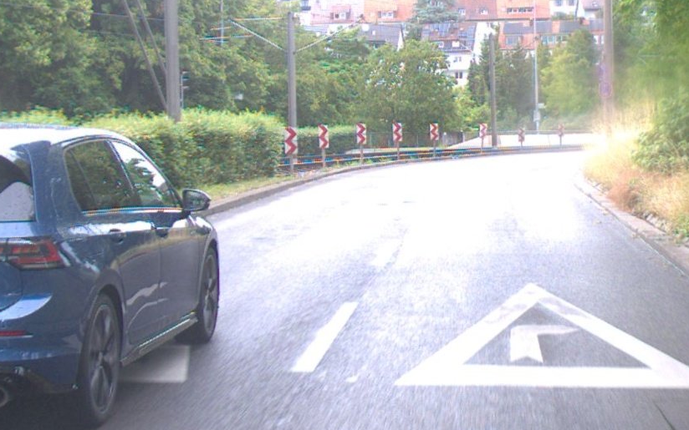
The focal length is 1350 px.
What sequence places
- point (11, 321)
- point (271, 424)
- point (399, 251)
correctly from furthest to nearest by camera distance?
point (399, 251), point (271, 424), point (11, 321)

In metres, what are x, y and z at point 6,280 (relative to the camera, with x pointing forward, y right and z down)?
(5.82, -1.37, 0.25)

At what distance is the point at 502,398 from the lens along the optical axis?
304 inches

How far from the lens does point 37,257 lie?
6.10 metres

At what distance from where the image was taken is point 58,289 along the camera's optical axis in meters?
6.29

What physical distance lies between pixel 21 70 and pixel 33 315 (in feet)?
173

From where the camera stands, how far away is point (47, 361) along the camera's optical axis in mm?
6069

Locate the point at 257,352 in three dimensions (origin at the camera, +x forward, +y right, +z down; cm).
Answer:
(936, -57, 88)

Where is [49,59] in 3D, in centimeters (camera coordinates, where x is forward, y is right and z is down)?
(5672, -1189, -608)

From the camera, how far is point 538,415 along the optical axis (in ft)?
24.2

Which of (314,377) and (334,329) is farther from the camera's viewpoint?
(334,329)

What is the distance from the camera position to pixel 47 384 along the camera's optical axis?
605 cm

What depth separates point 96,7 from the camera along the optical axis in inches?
2904

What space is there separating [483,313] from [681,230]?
613cm

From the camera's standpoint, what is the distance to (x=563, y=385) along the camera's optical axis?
26.9 feet

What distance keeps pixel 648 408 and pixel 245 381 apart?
2.52m

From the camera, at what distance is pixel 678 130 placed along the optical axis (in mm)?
20560

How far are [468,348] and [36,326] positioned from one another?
13.4 feet

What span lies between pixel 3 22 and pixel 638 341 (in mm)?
50900

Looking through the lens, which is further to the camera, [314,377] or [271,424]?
[314,377]

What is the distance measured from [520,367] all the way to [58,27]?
51435 millimetres

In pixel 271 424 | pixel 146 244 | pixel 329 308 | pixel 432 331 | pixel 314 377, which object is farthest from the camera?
pixel 329 308

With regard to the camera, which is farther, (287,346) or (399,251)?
(399,251)
